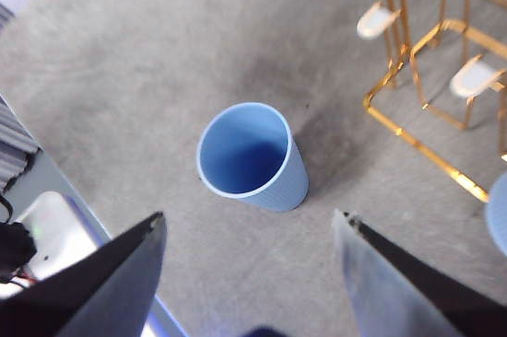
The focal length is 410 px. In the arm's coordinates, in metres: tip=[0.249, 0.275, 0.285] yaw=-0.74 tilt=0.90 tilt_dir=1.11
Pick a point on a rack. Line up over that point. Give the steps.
Rack: at (477, 78)
Going straight down, the gripper lands at: (357, 310)
Offset right in the picture ~ 0.101 m
Offset up in the picture ~ 0.116 m
Picture right, in the arm's axes = (cos(yaw), sin(yaw)) = (cos(-0.74), sin(-0.74)) = (0.738, -0.674)
Picture up, in the arm's axes = (-sin(yaw), cos(yaw)) = (0.674, 0.738)
Move = offset right * picture right + offset up * picture up = 0.101 * (0.738, -0.674) + 0.116 * (0.674, 0.738) = (0.153, 0.018) m
Goal = tip + move = (0.249, 0.275) + (0.153, 0.018) = (0.402, 0.293) m
Distance to move = sqrt(0.153**2 + 0.018**2) = 0.154 m
Already lined up (within 0.02 m)? 0.154 >= 0.02, so no
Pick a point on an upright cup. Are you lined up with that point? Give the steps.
Upright cup: at (250, 157)
Going straight down, the gripper lands at: (357, 310)
Offset right in the picture ~ -0.087 m
Offset up in the picture ~ 0.140 m
Picture right, in the arm's axes = (cos(yaw), sin(yaw)) = (cos(-0.74), sin(-0.74)) = (0.738, -0.674)
Picture up, in the arm's axes = (-sin(yaw), cos(yaw)) = (0.674, 0.738)
Move = offset right * picture right + offset up * picture up = -0.087 * (0.738, -0.674) + 0.140 * (0.674, 0.738) = (0.030, 0.162) m
Goal = tip + move = (0.249, 0.275) + (0.030, 0.162) = (0.279, 0.437) m
Distance to move = sqrt(0.030**2 + 0.162**2) = 0.165 m
Lined up (within 0.02 m)? 0.165 >= 0.02, so no
